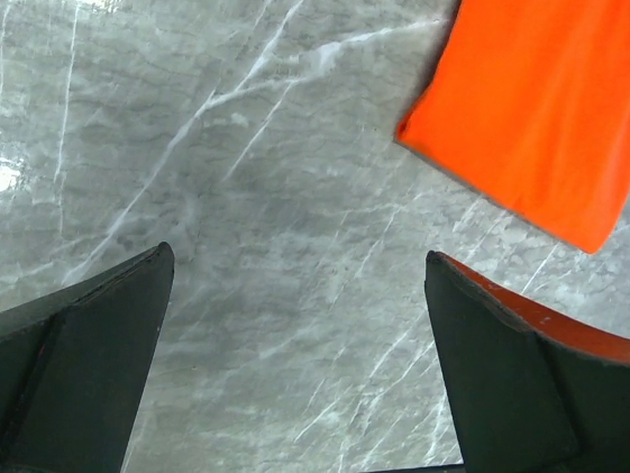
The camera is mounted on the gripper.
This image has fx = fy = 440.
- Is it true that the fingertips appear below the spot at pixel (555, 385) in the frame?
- no
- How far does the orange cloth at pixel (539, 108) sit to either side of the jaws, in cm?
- 15.0 centimeters to the right
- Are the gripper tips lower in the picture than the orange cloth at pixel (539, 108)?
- yes
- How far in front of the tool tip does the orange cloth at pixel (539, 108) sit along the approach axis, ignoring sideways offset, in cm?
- approx. 15.0 centimeters
